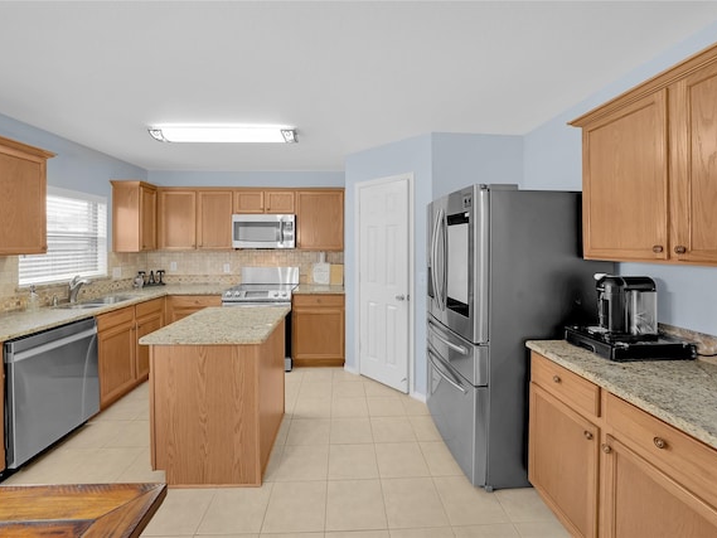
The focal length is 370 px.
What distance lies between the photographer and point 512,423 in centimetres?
215

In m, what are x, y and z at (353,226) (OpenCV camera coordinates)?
(-0.06, -0.46, 4.02)

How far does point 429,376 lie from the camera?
3.03 meters

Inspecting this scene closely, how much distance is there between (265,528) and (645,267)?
2.46 m

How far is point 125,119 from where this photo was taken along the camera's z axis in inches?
117

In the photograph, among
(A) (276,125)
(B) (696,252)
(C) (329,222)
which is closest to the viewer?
(B) (696,252)

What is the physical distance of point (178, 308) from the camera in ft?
14.0

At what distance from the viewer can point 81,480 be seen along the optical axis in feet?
7.21

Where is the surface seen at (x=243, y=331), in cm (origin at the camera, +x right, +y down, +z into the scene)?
(-68, 37, 219)

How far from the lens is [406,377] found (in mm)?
3560

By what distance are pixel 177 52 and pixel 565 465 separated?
2.87 meters

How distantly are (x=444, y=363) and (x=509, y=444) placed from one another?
627mm

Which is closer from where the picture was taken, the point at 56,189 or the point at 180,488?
the point at 180,488

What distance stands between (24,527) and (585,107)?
3.39 metres

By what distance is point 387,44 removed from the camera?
194cm

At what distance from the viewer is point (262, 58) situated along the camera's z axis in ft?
6.81

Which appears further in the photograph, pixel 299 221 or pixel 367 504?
pixel 299 221

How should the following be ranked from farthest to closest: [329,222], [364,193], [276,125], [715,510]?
1. [329,222]
2. [364,193]
3. [276,125]
4. [715,510]

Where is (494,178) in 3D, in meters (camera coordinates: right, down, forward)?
(1.23, -0.82, 3.42)

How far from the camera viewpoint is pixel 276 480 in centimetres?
223

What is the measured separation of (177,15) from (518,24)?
5.21 ft

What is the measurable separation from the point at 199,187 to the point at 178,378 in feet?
10.8

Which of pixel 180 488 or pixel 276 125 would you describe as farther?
pixel 276 125
